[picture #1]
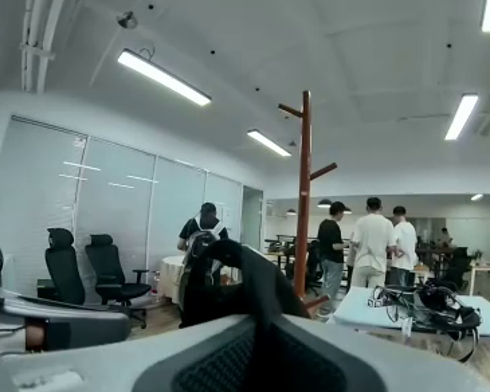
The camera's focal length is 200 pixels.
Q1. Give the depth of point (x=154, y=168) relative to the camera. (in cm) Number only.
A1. 325

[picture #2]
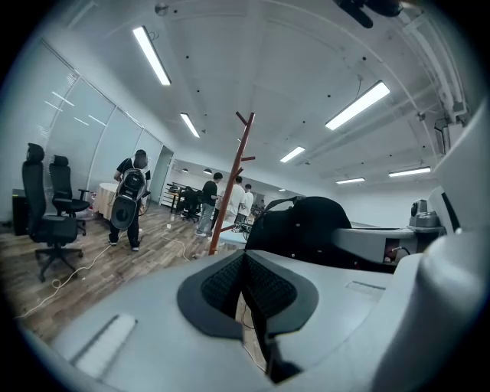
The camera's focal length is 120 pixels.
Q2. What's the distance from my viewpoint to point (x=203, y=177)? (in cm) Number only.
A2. 497

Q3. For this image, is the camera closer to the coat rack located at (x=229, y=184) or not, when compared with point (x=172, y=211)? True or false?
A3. True

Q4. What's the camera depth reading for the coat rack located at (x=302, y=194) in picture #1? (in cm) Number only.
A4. 56

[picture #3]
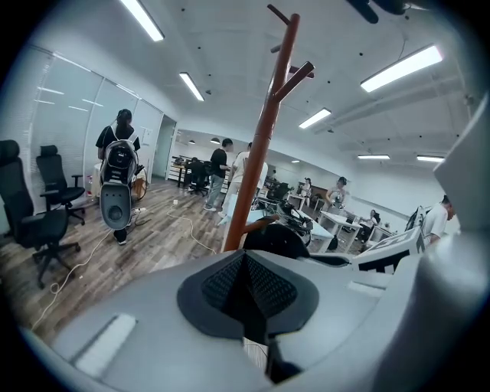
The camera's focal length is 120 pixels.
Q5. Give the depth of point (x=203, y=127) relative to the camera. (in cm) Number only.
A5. 387

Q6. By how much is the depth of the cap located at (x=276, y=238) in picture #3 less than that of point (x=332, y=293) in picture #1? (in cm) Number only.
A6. 231

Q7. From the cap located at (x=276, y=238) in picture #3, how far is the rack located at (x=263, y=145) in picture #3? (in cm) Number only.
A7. 19

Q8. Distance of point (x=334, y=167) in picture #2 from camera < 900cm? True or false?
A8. True

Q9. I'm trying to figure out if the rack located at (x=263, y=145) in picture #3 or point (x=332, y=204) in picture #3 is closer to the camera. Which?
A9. rack located at (x=263, y=145) in picture #3

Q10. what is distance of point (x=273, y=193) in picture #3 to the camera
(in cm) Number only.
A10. 420

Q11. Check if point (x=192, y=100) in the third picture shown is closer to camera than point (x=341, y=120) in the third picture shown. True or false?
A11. False

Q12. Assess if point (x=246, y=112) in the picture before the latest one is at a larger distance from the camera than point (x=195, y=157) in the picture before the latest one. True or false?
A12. False

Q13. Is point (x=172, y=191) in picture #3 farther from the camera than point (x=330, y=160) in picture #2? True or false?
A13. False

